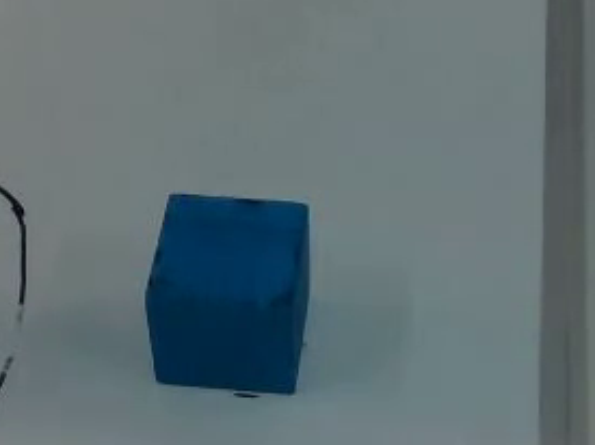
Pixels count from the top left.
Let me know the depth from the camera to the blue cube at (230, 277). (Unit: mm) 432 millimetres
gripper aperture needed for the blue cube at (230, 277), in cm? 5.2 centimetres
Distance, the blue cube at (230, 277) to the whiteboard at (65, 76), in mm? 193 millimetres
